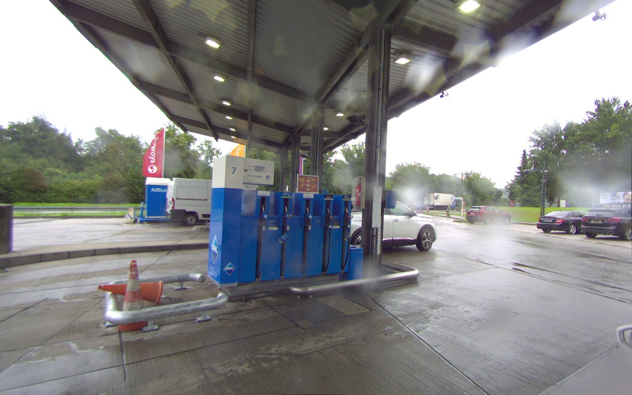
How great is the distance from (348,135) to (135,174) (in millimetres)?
31019

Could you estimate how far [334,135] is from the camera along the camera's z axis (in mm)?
19363

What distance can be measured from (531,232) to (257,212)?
60.3ft

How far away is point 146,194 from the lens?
60.6 feet

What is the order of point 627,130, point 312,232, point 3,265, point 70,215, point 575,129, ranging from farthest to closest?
1. point 575,129
2. point 627,130
3. point 70,215
4. point 3,265
5. point 312,232

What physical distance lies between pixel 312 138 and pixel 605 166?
4594cm

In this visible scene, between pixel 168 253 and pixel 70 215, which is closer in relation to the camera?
pixel 168 253

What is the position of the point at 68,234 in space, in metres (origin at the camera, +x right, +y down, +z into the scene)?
(-8.97, 1.19, 11.65)

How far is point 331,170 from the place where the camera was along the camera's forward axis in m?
52.1

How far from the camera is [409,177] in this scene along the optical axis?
74623mm

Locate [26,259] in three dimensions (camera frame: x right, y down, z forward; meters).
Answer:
(-6.32, 1.25, 7.02)

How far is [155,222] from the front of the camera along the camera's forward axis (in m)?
18.5

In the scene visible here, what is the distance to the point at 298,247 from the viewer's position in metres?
5.24

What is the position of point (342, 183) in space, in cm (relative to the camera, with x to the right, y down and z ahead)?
(446, -299, 5995)

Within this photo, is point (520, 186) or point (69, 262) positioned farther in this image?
point (520, 186)

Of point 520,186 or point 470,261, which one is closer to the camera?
point 470,261

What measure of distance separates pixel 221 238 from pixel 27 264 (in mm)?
5176

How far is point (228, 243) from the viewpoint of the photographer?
4576 mm

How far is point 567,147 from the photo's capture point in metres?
46.8

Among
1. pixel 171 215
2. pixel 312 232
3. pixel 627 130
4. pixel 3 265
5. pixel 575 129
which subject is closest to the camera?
pixel 312 232

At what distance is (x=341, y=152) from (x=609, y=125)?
4045 centimetres

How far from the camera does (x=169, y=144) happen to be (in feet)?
131

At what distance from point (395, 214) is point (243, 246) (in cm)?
568
